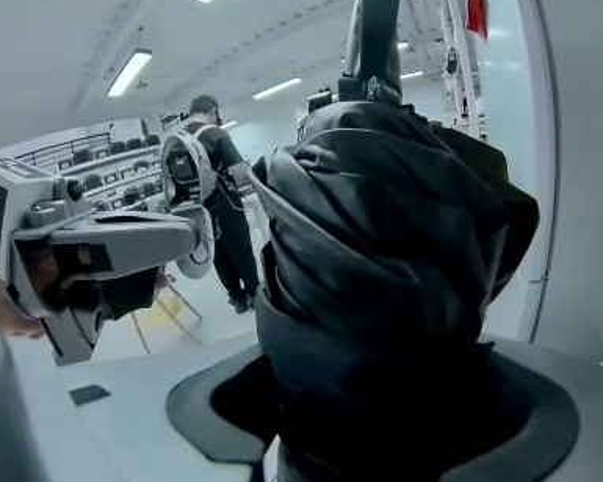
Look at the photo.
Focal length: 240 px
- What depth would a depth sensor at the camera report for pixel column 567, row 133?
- 23 centimeters
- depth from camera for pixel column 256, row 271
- 184 centimeters
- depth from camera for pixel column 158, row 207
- 417 centimeters
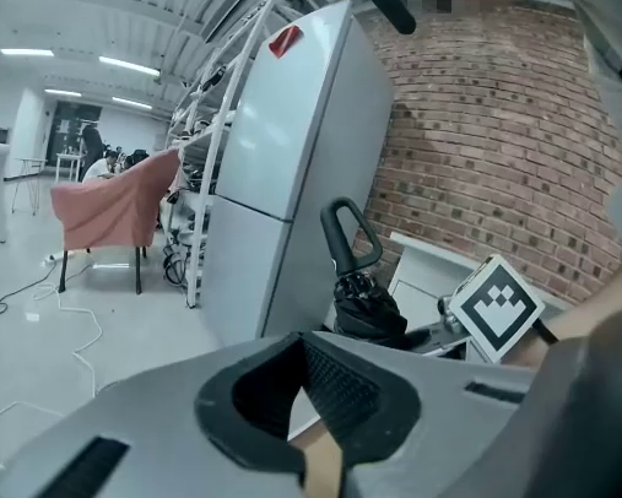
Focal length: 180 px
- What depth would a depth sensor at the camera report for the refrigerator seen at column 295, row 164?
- 49 centimeters
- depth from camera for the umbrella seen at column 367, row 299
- 20 centimeters
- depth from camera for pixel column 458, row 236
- 71 centimeters
